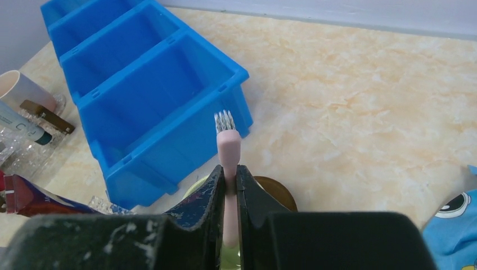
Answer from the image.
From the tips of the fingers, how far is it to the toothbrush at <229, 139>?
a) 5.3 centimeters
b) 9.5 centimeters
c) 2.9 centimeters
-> a
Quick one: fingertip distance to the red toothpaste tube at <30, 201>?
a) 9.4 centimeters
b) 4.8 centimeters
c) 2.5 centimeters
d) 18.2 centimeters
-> d
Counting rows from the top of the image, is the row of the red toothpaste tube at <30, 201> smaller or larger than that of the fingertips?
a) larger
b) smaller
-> a
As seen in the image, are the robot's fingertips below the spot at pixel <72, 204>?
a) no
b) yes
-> a
